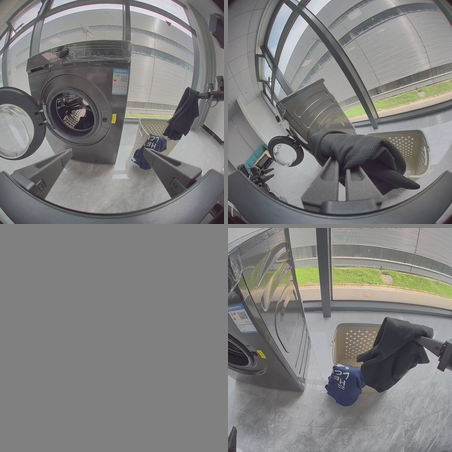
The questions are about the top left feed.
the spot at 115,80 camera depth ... 30.2 cm.
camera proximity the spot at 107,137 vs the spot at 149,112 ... The spot at 107,137.
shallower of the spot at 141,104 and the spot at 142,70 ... The spot at 142,70.
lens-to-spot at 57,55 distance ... 23.0 cm.
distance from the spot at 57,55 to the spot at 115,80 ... 27.8 cm.
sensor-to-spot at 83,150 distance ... 49.3 cm.
